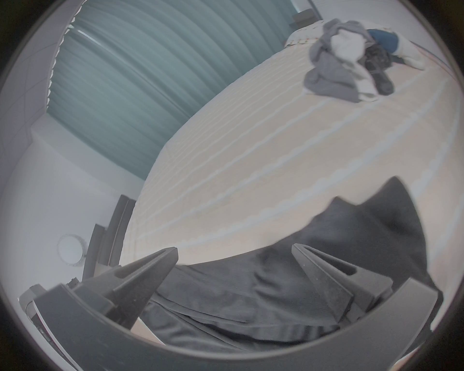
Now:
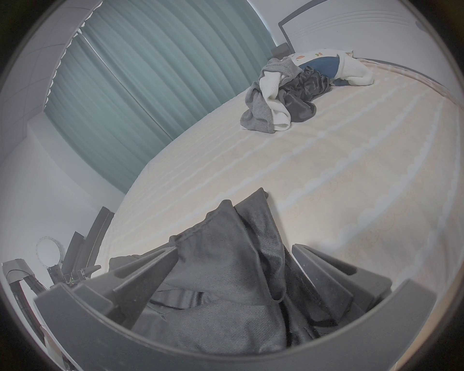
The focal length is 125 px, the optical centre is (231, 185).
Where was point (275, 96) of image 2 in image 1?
[359, 59]
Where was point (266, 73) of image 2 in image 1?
[343, 32]
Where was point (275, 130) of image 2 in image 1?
[360, 100]
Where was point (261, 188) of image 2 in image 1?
[394, 177]
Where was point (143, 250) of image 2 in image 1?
[189, 258]
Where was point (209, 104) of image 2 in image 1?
[228, 77]
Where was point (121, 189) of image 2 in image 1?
[138, 174]
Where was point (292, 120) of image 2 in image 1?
[375, 91]
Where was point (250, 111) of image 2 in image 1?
[317, 72]
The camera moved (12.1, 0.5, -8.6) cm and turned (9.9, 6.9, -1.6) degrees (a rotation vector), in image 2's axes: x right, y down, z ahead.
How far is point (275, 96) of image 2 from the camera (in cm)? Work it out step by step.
In image 1: (359, 59)
Lens distortion: too large to triangulate
Estimated depth: about 24.1 cm
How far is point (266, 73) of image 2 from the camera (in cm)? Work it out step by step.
In image 1: (343, 32)
Lens distortion: too large to triangulate
Estimated depth: about 23.7 cm
